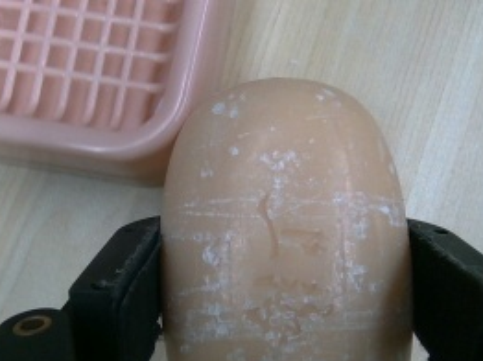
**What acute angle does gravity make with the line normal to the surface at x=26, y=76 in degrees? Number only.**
5

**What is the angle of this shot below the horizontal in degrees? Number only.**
80

